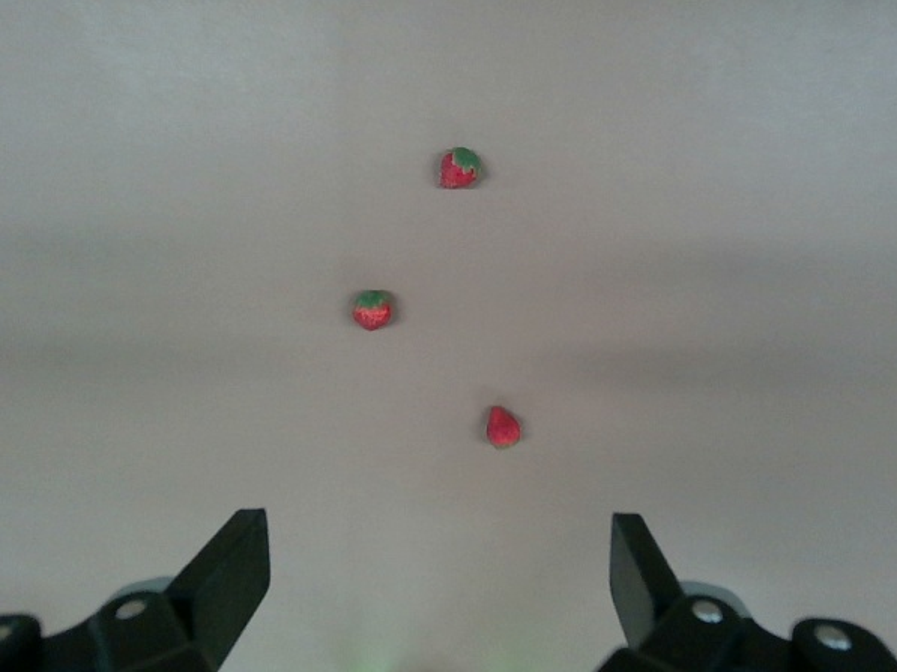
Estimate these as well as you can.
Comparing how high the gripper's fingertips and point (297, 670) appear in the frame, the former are higher.
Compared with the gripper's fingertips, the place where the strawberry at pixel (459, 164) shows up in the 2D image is higher.
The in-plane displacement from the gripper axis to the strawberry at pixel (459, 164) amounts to 0.006 m left and 0.142 m up.
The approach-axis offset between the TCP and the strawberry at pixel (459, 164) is 0.312 m.
